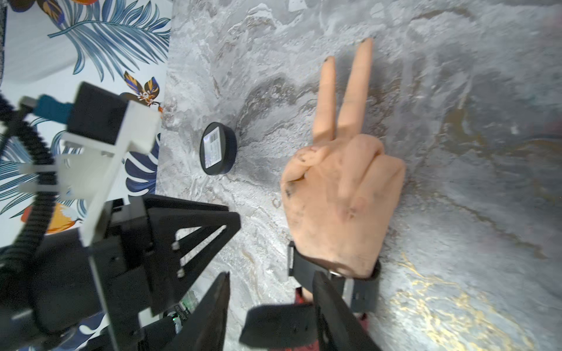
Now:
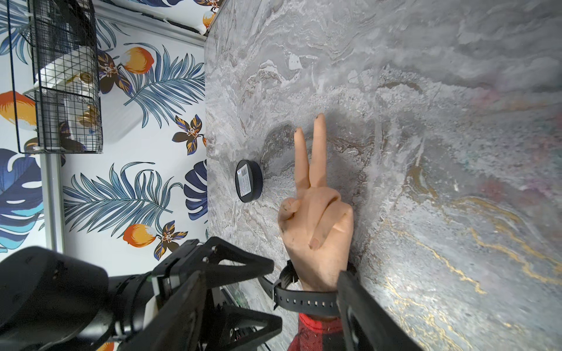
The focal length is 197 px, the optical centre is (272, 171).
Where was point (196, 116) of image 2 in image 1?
[153, 79]
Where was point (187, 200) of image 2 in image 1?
[128, 179]
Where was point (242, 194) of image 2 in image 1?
[208, 165]
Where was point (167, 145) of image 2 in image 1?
hidden
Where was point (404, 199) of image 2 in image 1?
[437, 152]
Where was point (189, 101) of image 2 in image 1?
[146, 58]
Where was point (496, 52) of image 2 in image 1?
out of view
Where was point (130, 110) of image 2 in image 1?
[57, 45]
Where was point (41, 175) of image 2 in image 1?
out of view
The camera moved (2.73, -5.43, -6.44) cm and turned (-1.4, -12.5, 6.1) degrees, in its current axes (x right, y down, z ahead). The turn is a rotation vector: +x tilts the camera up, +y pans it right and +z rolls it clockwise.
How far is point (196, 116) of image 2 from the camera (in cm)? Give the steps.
Match in image 1: (153, 79)
Lens distortion: small, but non-square pixels can throw off triangulation
Depth by eye ~ 69.9 cm
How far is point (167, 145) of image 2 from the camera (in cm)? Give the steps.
Match in image 1: hidden, so can't triangulate
Depth by eye ~ 65.3 cm
